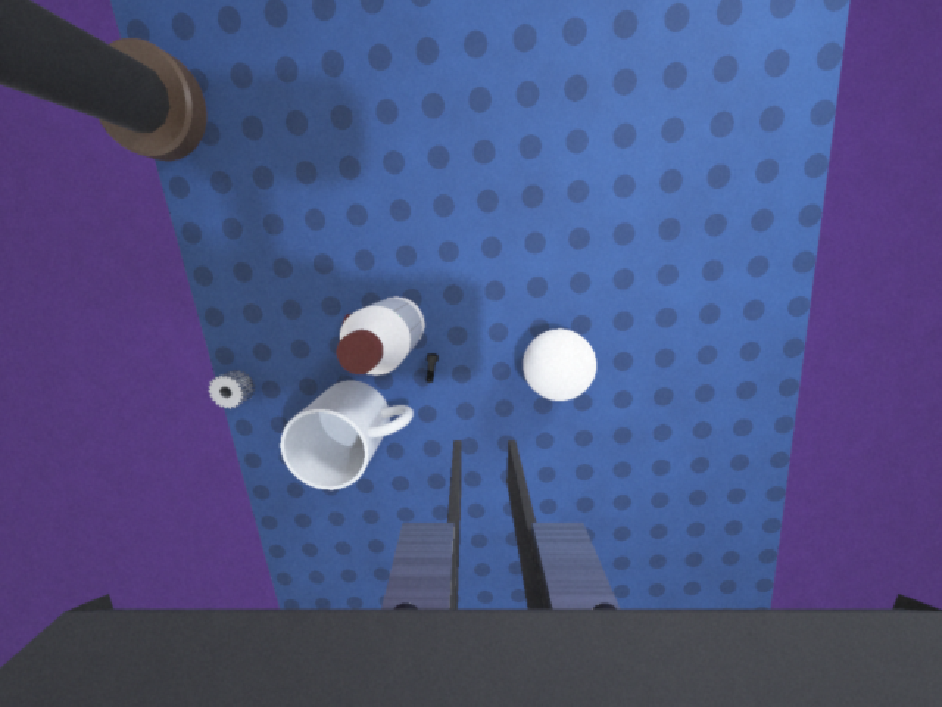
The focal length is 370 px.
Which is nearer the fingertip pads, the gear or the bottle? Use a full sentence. The hand is nearer to either the gear or the bottle, and that one is the bottle.
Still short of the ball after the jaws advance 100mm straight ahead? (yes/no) Yes.
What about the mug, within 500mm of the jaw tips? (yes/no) Yes.
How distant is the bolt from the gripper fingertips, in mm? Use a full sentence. From the fingertips, the distance to the bolt comes to 238mm.
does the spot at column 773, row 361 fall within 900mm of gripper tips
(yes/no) Yes.
